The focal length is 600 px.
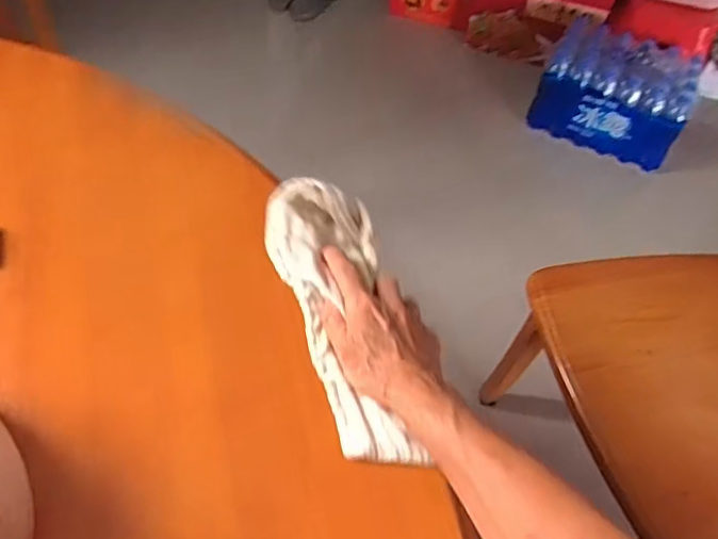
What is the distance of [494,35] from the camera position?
1787 mm

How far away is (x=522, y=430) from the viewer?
3.803 feet

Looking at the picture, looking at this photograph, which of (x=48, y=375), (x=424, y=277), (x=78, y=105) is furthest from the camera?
(x=424, y=277)

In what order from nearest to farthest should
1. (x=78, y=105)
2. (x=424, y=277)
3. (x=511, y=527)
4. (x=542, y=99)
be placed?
(x=511, y=527) → (x=78, y=105) → (x=542, y=99) → (x=424, y=277)

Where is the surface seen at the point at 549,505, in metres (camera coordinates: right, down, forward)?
(0.095, 0.118, 0.303)

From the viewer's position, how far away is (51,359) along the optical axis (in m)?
0.438

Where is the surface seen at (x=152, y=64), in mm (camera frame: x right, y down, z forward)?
(-699, -695, 2044)

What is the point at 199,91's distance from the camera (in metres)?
2.131

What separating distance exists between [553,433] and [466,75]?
45.29 inches

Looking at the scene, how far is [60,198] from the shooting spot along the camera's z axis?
0.520 m

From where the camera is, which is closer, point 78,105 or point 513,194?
point 78,105

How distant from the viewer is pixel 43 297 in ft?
1.543

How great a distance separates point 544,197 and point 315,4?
39.13 inches

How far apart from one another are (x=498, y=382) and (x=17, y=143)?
2.867 ft

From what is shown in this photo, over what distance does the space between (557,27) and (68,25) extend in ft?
4.862

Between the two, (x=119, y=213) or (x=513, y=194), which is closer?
(x=119, y=213)

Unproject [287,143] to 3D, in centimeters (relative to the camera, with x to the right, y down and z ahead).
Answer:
(-26.7, -46.8, 223.7)

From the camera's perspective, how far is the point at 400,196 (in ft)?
6.946

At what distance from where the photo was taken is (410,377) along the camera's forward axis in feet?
1.301

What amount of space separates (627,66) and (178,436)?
1499 millimetres

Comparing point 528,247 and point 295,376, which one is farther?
point 528,247

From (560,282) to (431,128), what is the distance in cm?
118.6

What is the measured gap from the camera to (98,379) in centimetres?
43.2
